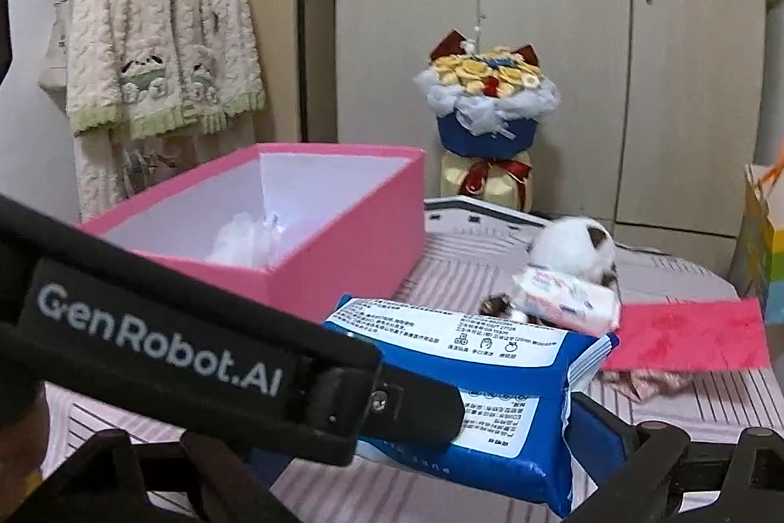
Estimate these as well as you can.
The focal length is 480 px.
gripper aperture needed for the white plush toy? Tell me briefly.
The white plush toy is approximately 71 mm in width.
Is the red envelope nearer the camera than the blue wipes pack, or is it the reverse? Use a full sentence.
For the red envelope versus the blue wipes pack, closer to the camera is the blue wipes pack.
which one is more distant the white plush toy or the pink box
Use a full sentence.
Between the white plush toy and the pink box, the object deeper in the scene is the pink box.
